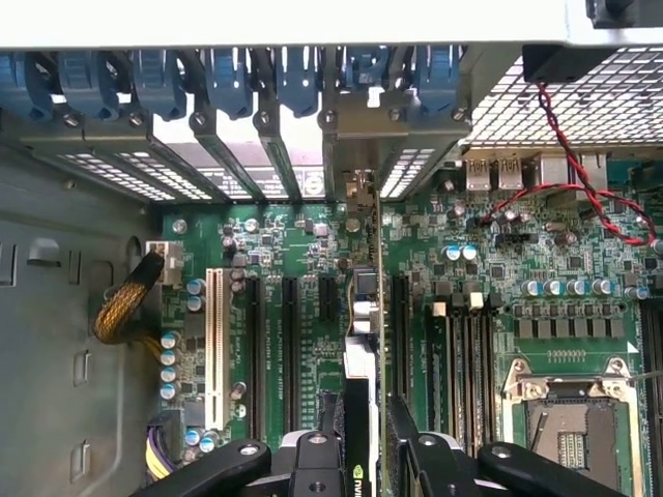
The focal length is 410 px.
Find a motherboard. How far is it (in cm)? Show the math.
Position in the image: (514, 333)
Edge pixels: (163, 308), (643, 343)
Size in the image = √((643 - 163)² + (343 - 308)²) = 481 px
True size ≈ 27.6 cm
Depth = focal length × true size / size in the image = 410 × 27.6 / 481 = 23.5 cm
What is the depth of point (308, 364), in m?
0.230
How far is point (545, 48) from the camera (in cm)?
10.0
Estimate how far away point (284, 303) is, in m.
0.232
